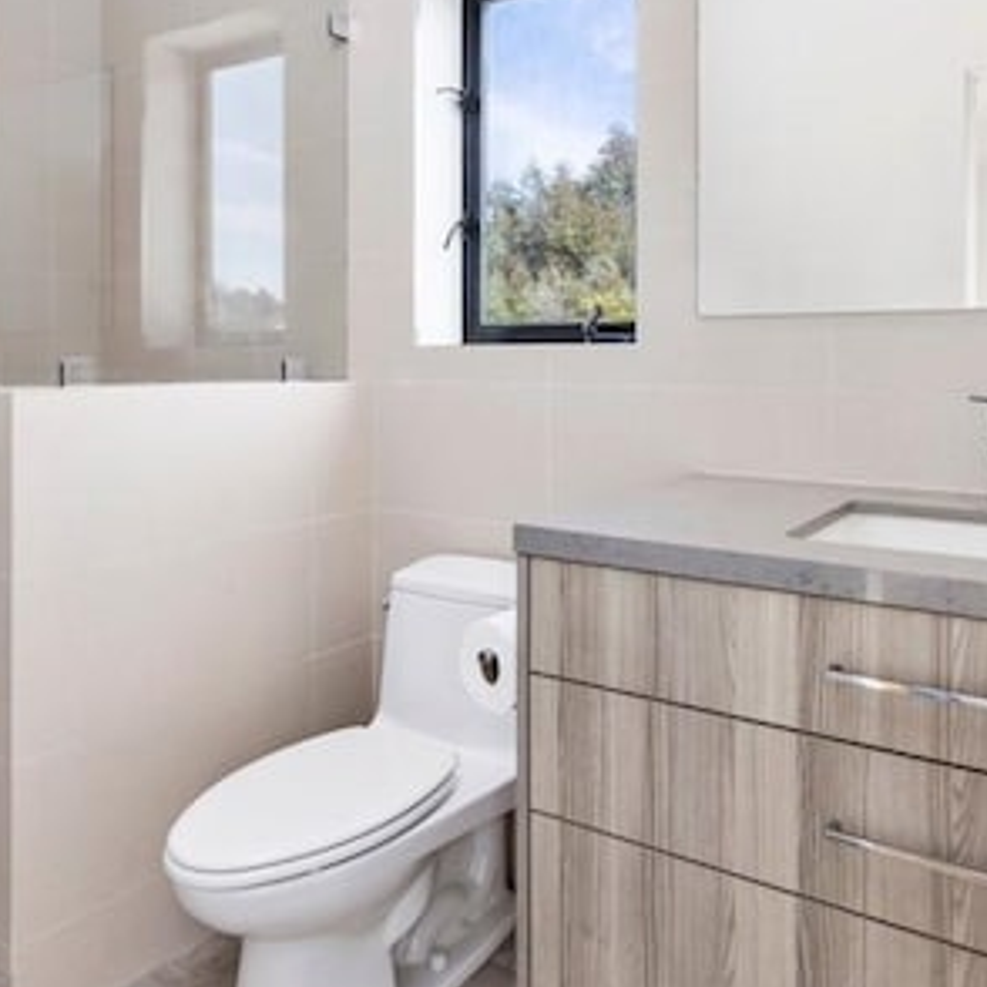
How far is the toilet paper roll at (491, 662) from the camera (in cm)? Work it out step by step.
Endpoints: (494, 612), (494, 713)
Real span ≈ 18.5 cm
Apparent span = 713 - 612 = 101 px
Focal length ≈ 900 px
Distance = focal length * real span / apparent span = 900 * 18.5 / 101 = 164.9 cm
